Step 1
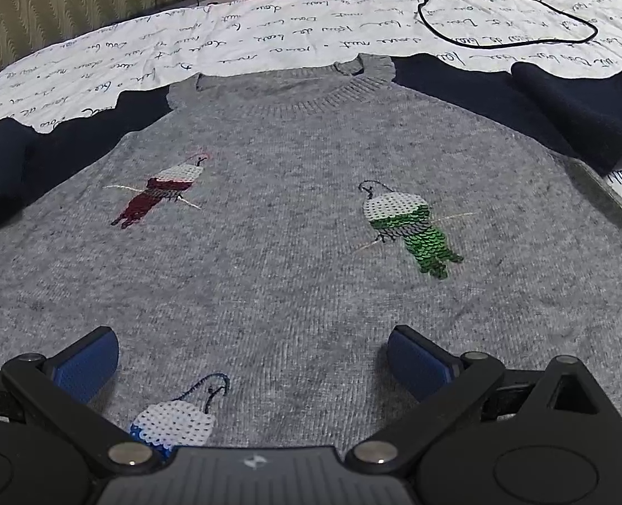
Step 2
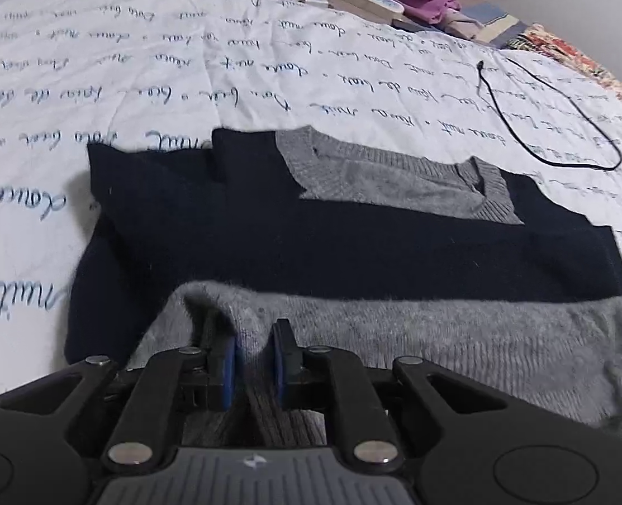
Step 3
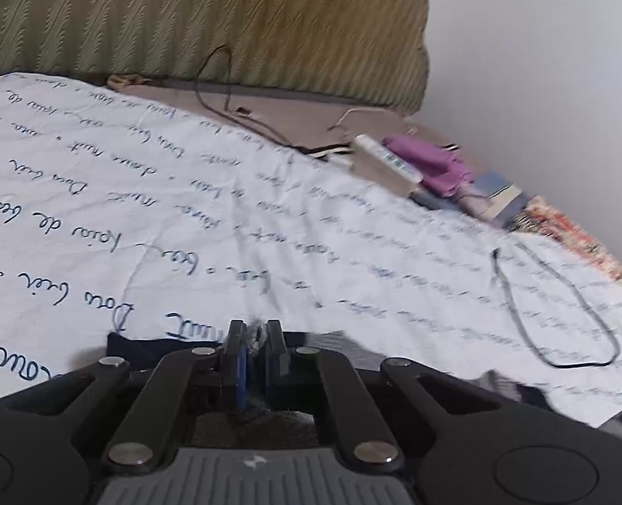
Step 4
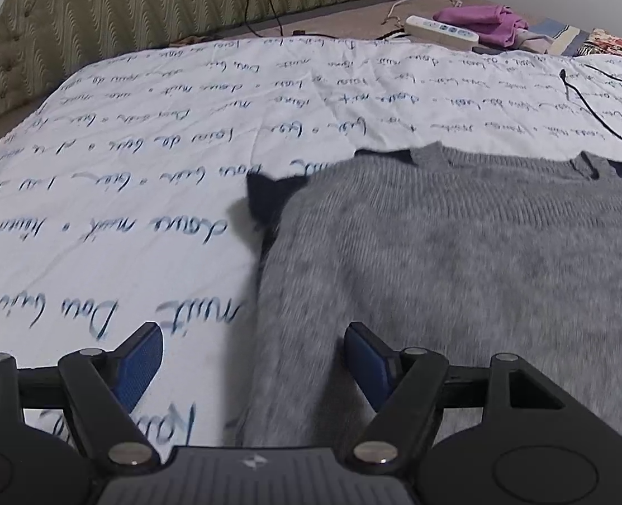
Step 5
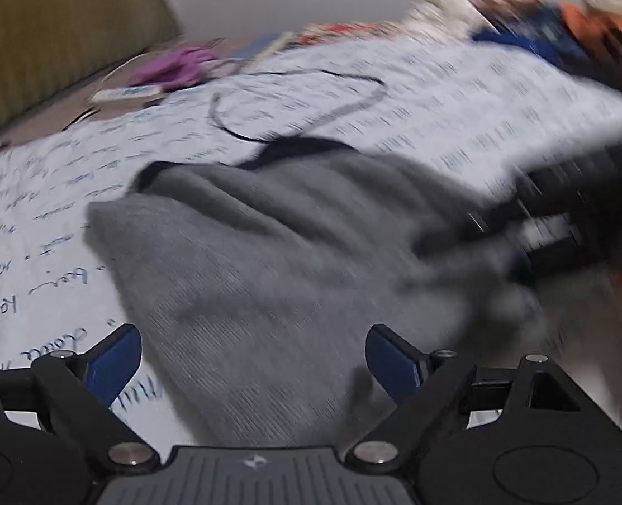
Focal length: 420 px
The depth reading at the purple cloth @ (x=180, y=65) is 93.3 cm.
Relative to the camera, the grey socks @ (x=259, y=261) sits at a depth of 24.4 cm.
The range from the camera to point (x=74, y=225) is 34.4 cm.
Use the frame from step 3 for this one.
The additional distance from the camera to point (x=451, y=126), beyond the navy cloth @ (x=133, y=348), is 187.2 cm.
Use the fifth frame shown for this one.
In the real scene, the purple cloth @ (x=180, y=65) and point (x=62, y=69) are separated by 54.0 cm, point to point.
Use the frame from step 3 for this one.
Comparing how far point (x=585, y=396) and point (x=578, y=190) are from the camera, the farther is point (x=578, y=190).
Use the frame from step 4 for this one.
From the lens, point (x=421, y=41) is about 80.4 cm away.
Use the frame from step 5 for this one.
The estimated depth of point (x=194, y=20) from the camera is 196.7 cm.
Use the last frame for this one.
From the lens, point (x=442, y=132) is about 46.0 cm away.
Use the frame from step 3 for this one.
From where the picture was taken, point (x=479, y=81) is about 193.6 cm away.
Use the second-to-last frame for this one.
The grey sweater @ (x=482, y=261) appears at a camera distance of 20.3 cm.
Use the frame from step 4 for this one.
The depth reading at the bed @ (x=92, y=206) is 25.9 cm.
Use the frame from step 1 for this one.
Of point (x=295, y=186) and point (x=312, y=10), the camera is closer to point (x=295, y=186).
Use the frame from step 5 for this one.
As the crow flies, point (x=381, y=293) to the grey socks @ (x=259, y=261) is 7.4 cm.
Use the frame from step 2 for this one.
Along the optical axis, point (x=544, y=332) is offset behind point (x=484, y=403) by 13.9 cm.
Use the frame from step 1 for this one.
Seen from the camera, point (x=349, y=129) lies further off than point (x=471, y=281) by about 10.2 cm.
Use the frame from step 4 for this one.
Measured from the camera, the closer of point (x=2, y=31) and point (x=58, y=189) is point (x=58, y=189).
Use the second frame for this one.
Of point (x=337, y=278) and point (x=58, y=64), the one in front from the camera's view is point (x=337, y=278).
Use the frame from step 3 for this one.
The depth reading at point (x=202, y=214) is 36.2 cm.
